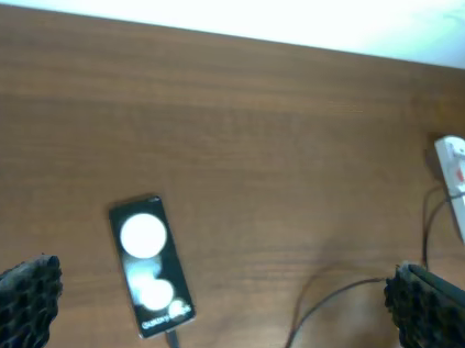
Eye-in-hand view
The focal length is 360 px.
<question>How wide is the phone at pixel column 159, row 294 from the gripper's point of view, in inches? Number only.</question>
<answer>2.7</answer>
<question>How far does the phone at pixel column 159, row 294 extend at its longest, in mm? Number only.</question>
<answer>167</answer>
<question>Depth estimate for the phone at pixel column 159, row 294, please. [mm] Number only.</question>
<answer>444</answer>
